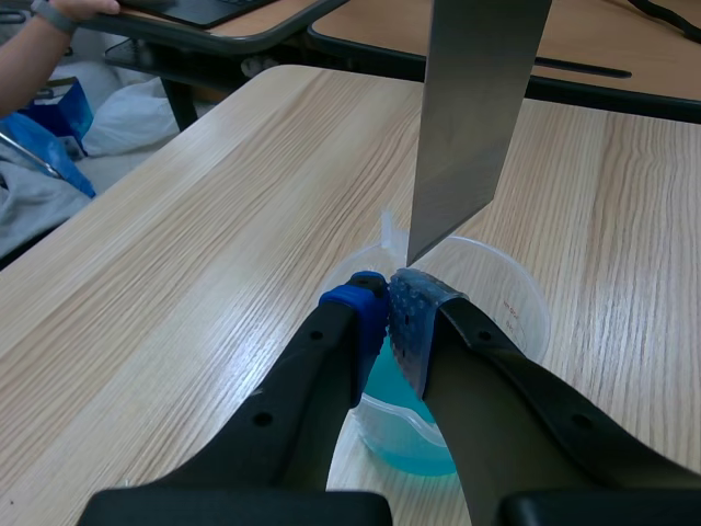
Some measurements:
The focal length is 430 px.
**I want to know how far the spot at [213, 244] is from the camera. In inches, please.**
13.4 in from the camera.

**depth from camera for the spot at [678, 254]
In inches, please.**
12.0 in, roughly.

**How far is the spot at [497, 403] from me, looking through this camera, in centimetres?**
I'd say 7.7 cm.

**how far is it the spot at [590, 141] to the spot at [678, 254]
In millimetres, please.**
Straight line: 149 mm.

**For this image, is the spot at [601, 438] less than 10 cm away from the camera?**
yep

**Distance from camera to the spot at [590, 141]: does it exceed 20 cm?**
yep

